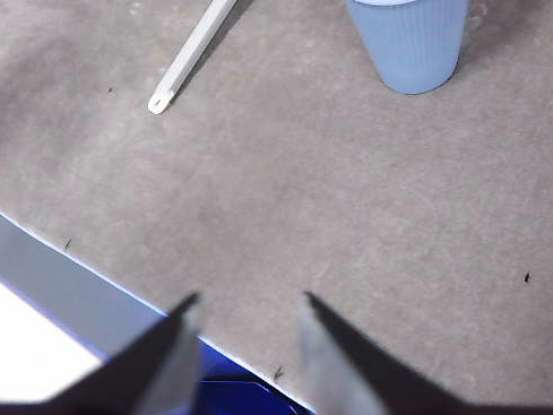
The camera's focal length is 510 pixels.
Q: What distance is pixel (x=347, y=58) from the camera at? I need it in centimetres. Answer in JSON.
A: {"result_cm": 41.2}
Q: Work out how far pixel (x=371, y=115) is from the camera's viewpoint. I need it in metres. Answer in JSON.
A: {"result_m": 0.385}
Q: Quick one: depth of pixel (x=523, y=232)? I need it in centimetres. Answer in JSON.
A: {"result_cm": 31.9}
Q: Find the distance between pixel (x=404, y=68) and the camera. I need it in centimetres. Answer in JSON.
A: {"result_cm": 34.9}
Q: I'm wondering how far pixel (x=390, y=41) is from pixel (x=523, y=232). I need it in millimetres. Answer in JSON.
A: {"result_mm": 142}
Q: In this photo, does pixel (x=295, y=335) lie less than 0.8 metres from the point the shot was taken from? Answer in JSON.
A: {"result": true}
